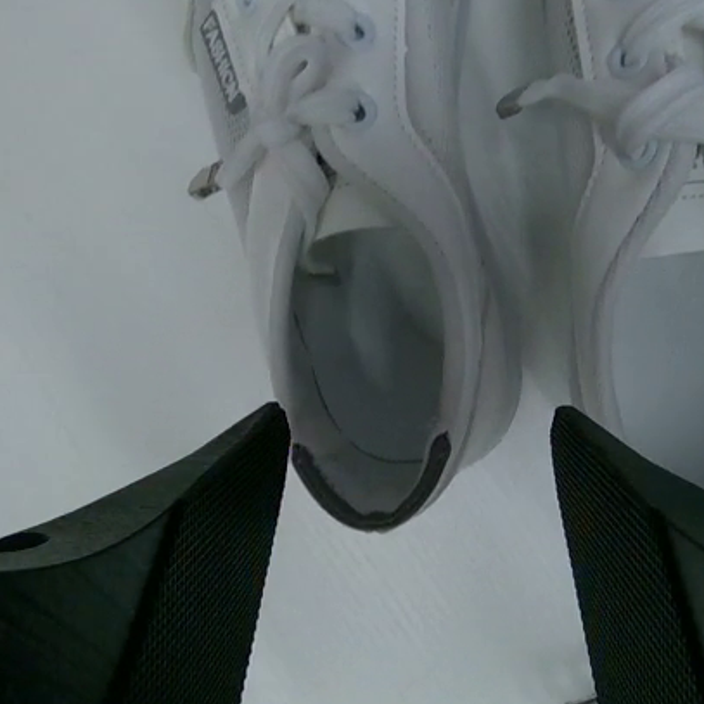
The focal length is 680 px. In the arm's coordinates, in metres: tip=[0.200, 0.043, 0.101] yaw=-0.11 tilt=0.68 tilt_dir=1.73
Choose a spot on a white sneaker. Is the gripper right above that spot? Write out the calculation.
White sneaker: at (324, 26)
Where the gripper would land: (431, 400)
Error right in the picture ≈ -0.025 m
Error up in the picture ≈ 0.086 m
Picture right, in the arm's axes = (cos(yaw), sin(yaw)) = (cos(-0.11), sin(-0.11)) = (0.994, -0.110)
Picture up, in the arm's axes = (-sin(yaw), cos(yaw)) = (0.110, 0.994)
Move = error right · picture right + error up · picture up = -0.025 · (0.994, -0.110) + 0.086 · (0.110, 0.994) = (-0.015, 0.088) m
New position = tip + move = (0.200, 0.043) + (-0.015, 0.088) = (0.185, 0.131) m
Length of the move = √((-0.015)² + 0.088²) = 0.089 m
Lined up (within 0.02 m)? 0.089 ≥ 0.02, so no
